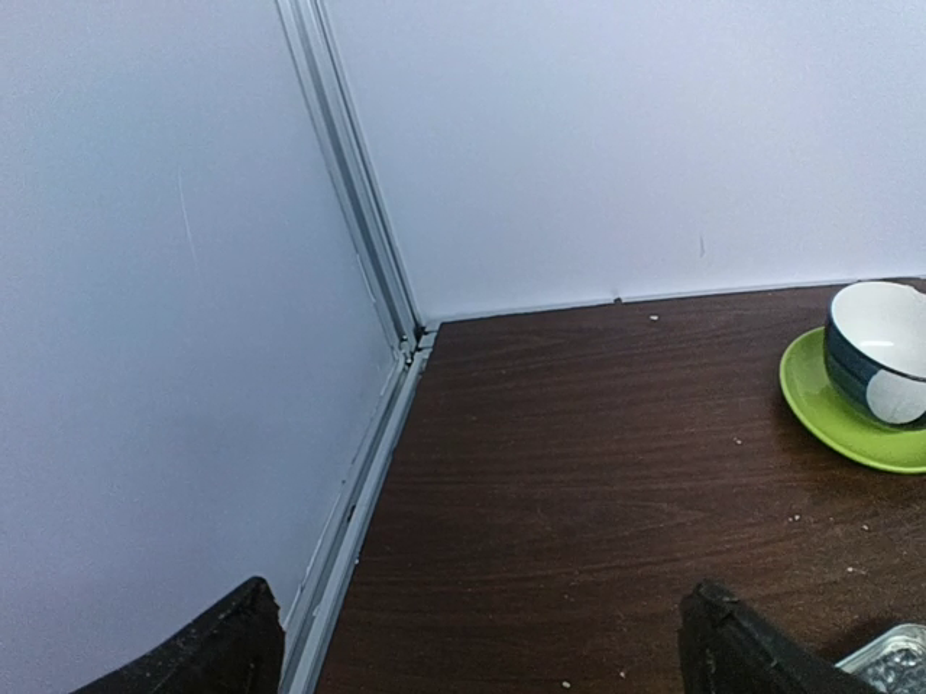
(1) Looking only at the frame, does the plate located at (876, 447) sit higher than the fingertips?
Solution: Yes
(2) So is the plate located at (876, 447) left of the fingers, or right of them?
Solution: Right
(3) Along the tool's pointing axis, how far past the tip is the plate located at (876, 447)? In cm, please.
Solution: Roughly 12.5 centimeters
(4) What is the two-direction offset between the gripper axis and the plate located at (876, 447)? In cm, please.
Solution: Right: 24.5 centimeters and down: 5.6 centimeters
